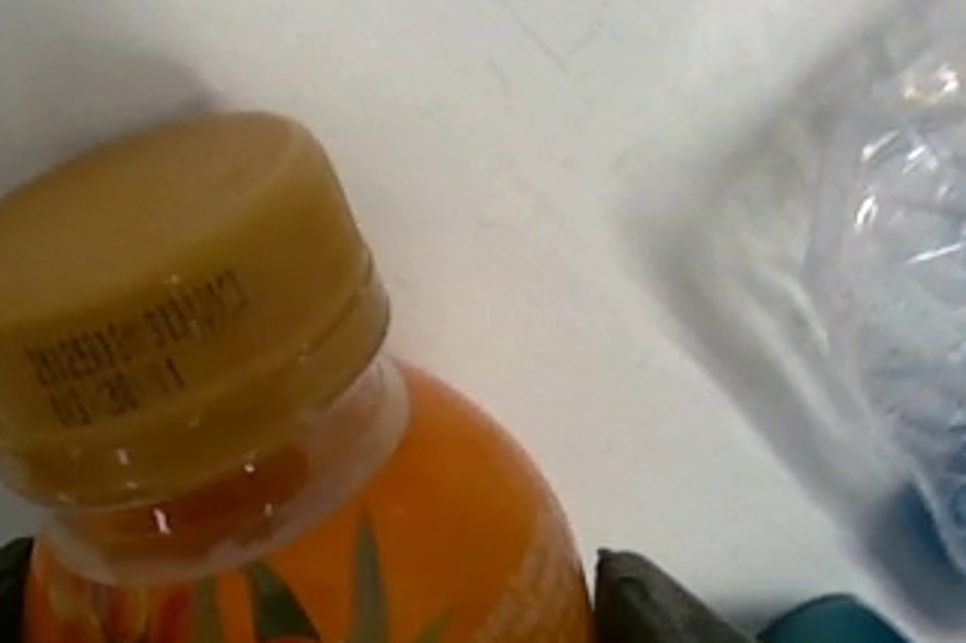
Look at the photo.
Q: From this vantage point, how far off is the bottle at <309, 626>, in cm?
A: approx. 10.0 cm
